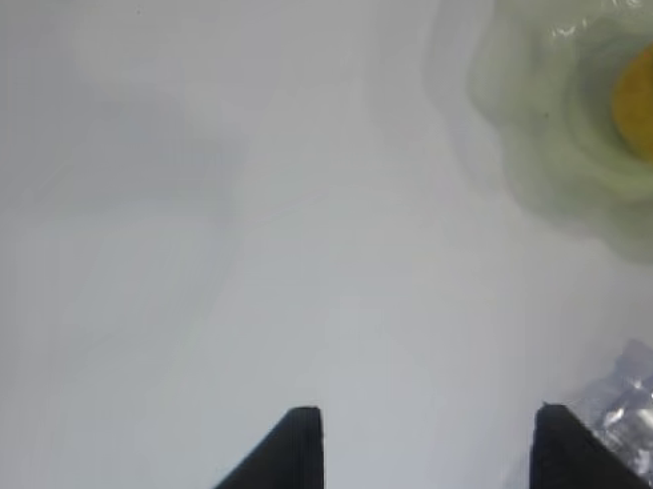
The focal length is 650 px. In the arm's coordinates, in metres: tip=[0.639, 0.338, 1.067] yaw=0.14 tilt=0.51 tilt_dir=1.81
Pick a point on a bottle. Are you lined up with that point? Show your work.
Bottle: at (648, 409)
Going straight down, the gripper lands at: (446, 394)
Offset right in the picture ≈ 0.122 m
Offset up in the picture ≈ -0.008 m
Picture right, in the arm's axes = (cos(yaw), sin(yaw)) = (cos(0.14), sin(0.14)) = (0.990, 0.140)
Picture up, in the arm's axes = (-sin(yaw), cos(yaw)) = (-0.140, 0.990)
Move = offset right × picture right + offset up × picture up = 0.122 × (0.990, 0.140) + (-0.008) × (-0.140, 0.990) = (0.122, 0.009) m
Target = tip + move = (0.639, 0.338) + (0.122, 0.009) = (0.761, 0.347) m
Distance to move = √(0.122² + 0.009²) = 0.122 m
Lined up (within 0.02 m)? 0.122 ≥ 0.02, so no
